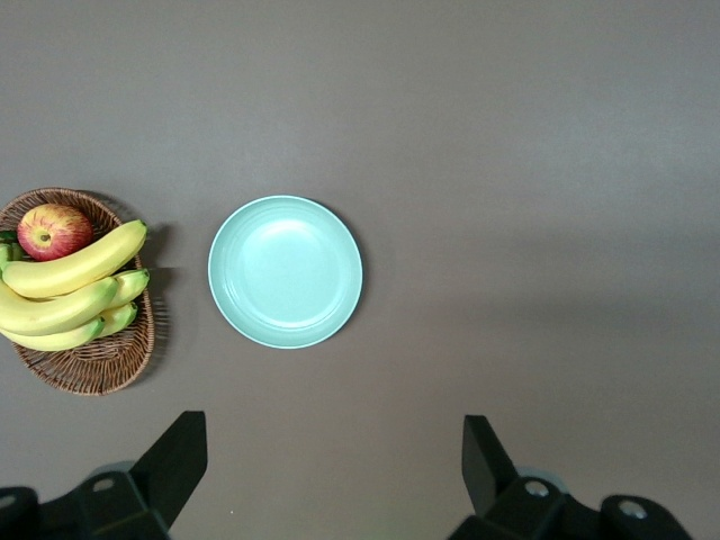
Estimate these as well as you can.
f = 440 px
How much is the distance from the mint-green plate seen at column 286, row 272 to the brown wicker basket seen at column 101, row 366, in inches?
11.7 in.

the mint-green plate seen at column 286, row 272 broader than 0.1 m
Yes.

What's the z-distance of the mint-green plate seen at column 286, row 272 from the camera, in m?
0.579 m.

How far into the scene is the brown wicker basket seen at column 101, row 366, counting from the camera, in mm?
608 mm.

